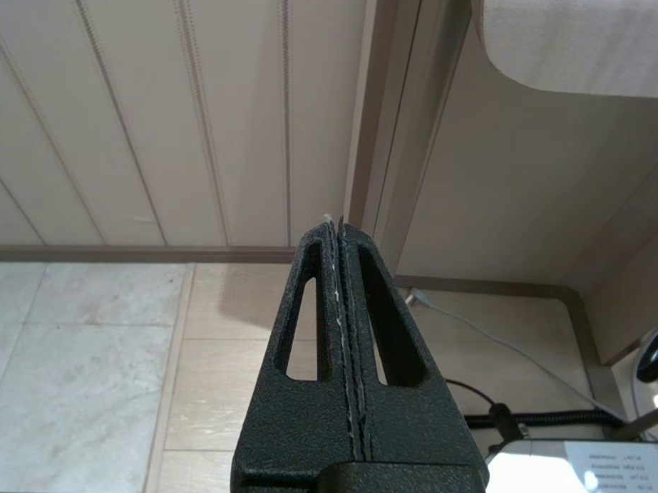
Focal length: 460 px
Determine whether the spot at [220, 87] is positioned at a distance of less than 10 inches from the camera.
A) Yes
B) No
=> B
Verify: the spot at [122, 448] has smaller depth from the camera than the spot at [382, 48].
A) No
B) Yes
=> A
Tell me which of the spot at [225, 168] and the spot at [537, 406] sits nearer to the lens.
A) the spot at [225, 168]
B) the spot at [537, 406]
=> A
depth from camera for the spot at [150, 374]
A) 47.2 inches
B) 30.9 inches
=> B
